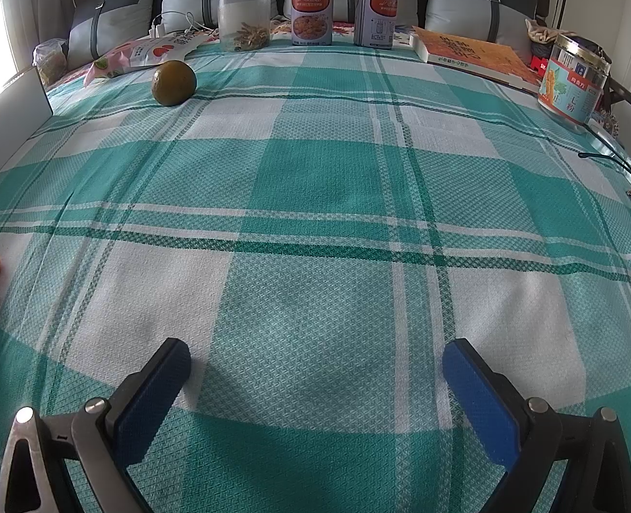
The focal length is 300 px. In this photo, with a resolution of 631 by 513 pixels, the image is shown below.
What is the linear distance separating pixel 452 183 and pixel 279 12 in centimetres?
123.3

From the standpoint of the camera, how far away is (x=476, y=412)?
0.074 metres

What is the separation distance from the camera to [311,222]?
151mm

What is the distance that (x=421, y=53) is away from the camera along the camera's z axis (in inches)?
14.16

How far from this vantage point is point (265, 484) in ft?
0.261

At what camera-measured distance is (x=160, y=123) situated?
8.76 inches

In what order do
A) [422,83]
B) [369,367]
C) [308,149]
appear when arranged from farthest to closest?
[422,83] → [308,149] → [369,367]

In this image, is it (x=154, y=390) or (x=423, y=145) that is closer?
(x=154, y=390)

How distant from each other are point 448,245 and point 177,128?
0.735 feet

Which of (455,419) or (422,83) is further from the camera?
(422,83)

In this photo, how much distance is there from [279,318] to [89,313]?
9.8 cm

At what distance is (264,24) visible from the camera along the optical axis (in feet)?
1.175

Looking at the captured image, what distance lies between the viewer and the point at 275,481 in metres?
0.080

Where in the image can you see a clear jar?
(246, 18)

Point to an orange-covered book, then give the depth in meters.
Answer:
(475, 51), 0.351 meters

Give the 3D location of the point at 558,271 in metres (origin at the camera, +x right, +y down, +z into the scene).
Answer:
(0.143, 0.009, 0.132)

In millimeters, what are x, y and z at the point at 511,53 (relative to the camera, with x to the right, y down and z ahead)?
(361, -372, 362)

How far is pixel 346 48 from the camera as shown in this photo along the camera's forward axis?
1.199 ft

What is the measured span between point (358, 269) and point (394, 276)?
0.017 metres

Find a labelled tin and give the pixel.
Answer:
[572, 85]
